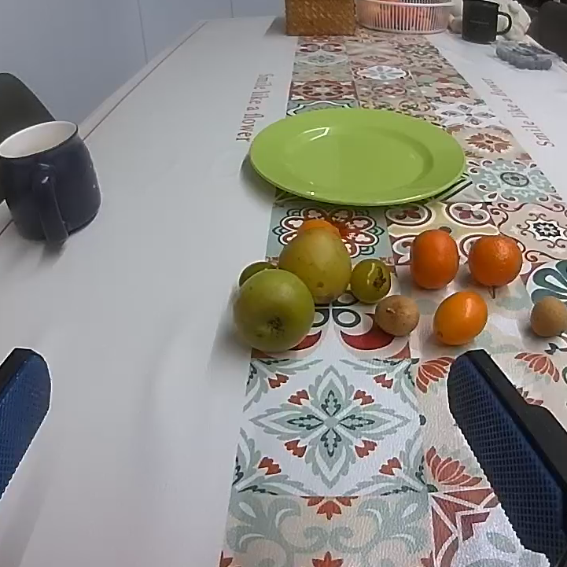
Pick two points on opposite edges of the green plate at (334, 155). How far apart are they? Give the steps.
Physical size ≈ 21.8 cm
Opposite edges: (249, 156), (464, 156)
Size in pixels = 464 - 249 = 215 px
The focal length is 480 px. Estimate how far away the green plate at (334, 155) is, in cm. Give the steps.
Distance from the camera = focal length * physical size / size in pixels = 480 * 21.8 / 215 = 48.7 cm
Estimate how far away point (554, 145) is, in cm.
51.1
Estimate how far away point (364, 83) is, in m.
0.723
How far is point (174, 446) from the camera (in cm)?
24.0
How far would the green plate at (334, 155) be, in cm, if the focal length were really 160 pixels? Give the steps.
Distance from the camera = focal length * physical size / size in pixels = 160 * 21.8 / 215 = 16.2 cm
